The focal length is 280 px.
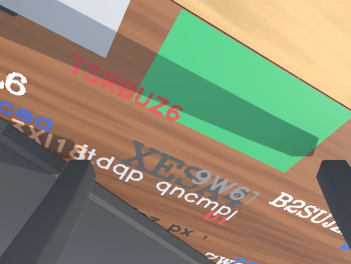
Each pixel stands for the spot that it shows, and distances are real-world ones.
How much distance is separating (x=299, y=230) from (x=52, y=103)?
0.117 m

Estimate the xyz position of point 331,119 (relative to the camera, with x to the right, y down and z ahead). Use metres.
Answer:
(0.050, -0.004, 0.089)

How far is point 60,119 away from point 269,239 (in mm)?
108

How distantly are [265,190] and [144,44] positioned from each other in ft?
0.244

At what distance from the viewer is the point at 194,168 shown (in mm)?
108

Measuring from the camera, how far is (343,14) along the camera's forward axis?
0.231ft

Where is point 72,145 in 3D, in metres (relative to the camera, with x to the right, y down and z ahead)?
(-0.037, 0.005, 0.104)

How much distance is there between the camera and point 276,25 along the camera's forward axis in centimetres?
7.4

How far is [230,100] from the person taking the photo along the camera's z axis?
88mm

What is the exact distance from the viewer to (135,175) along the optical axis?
0.369 ft

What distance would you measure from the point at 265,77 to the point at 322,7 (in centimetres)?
2.2

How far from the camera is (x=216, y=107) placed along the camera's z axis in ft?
0.293

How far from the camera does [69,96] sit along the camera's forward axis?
3.57 inches

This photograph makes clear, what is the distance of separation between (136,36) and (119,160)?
0.161 feet

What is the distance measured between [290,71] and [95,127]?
0.065 m

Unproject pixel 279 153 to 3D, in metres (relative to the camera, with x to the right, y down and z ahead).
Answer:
(0.037, 0.008, 0.100)

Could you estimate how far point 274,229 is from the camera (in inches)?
5.14

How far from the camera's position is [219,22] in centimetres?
7.4
